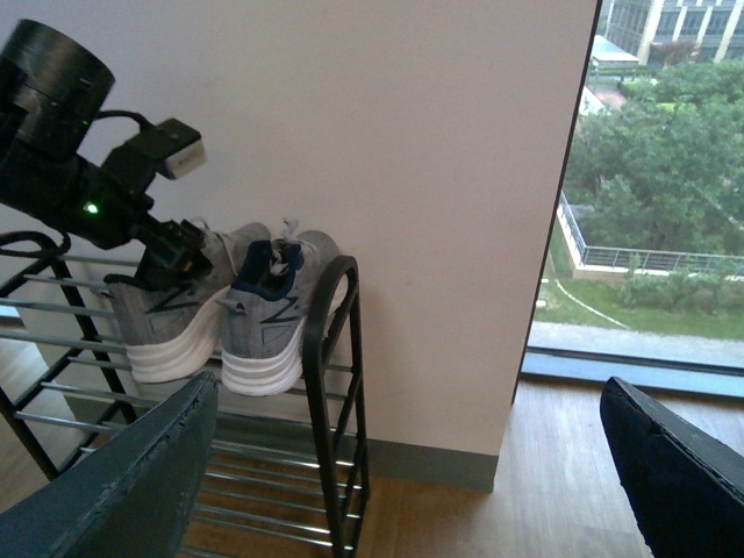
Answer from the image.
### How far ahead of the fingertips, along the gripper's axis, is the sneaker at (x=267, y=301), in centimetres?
27.6 centimetres

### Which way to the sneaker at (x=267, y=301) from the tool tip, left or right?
left

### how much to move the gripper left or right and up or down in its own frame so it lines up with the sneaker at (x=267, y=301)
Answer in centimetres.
left 10.3 centimetres and down 15.1 centimetres

